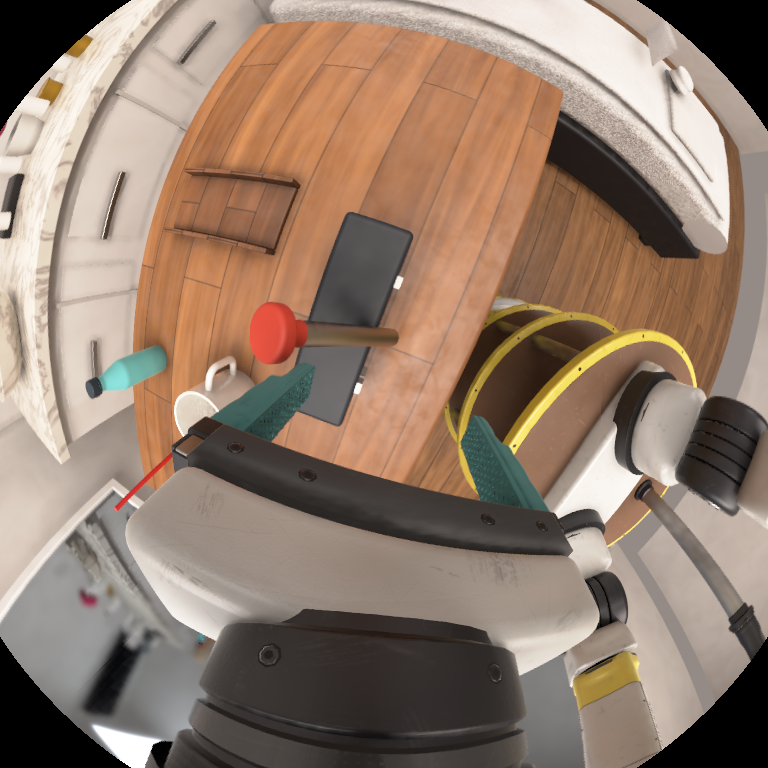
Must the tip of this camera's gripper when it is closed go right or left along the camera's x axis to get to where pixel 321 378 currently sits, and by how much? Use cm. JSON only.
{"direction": "left", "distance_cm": 7.0}

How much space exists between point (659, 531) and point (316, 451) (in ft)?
12.91

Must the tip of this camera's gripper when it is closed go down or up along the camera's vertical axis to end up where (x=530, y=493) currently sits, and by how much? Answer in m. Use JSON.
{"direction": "down", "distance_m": 0.033}

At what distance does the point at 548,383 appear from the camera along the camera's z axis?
1.143 ft

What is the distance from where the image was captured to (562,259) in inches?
41.07

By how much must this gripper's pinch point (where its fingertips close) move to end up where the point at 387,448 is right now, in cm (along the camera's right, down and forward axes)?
(0.1, 9.4, 27.4)

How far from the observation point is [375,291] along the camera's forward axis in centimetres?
25.2

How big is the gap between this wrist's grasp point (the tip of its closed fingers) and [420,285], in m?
0.24

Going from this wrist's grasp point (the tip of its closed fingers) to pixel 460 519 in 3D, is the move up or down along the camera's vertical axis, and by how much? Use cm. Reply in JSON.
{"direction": "down", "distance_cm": 2.0}

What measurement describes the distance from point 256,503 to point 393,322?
359 mm

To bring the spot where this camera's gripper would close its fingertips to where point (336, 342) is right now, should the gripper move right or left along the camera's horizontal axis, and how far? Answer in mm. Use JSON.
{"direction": "left", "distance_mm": 41}

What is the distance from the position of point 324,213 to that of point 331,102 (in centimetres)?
20.9

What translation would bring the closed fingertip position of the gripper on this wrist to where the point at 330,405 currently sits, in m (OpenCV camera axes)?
(-0.062, 0.008, 0.108)

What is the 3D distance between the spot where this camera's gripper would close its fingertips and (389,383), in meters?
0.24

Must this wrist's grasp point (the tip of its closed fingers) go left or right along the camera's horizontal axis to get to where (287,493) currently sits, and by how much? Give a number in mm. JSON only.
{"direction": "left", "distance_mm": 26}

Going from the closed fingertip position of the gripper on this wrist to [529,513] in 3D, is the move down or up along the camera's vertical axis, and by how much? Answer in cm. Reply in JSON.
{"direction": "down", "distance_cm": 2.6}

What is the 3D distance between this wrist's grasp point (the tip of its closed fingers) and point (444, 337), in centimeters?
23.9

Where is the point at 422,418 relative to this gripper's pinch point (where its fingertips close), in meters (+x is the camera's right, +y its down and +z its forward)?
(0.057, 0.040, 0.253)

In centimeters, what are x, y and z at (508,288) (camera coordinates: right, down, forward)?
(56.2, -43.1, 111.5)

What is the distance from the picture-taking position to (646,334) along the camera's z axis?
0.29 m
